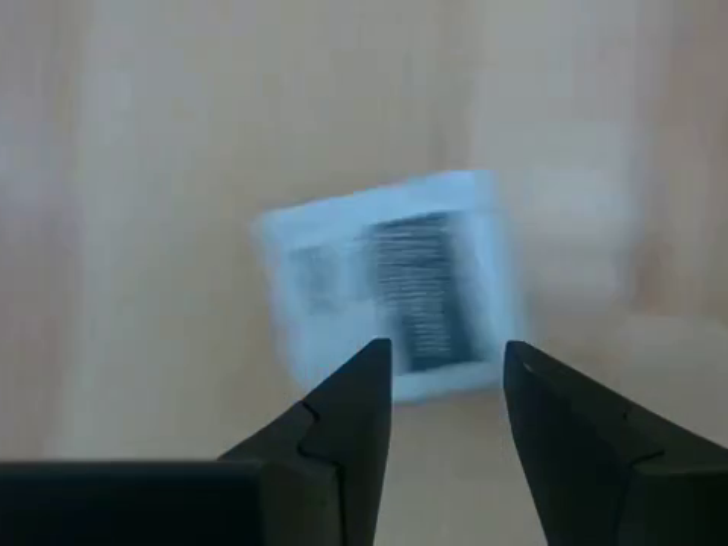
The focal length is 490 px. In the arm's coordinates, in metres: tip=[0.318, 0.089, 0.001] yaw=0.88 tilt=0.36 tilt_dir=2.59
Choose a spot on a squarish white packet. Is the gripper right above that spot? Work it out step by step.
Squarish white packet: pixel (390, 284)
Going straight down, the gripper lands at: (451, 354)
Offset right in the image: about -0.015 m
Offset up in the image: about 0.016 m
Image right, in the arm's axes = (cos(yaw), sin(yaw)) = (cos(0.88), sin(0.88)) = (0.637, 0.771)
Image up, in the arm's axes = (-sin(yaw), cos(yaw)) = (-0.771, 0.637)
Move = offset right * image right + offset up * image up = -0.015 * (0.637, 0.771) + 0.016 * (-0.771, 0.637) = (-0.022, -0.001) m
Goal = tip + move = (0.318, 0.089) + (-0.022, -0.001) = (0.296, 0.088) m
Distance to move = sqrt((-0.022)^2 + (-0.001)^2) = 0.022 m
Lined up (within 0.02 m)? 0.022 >= 0.02, so no
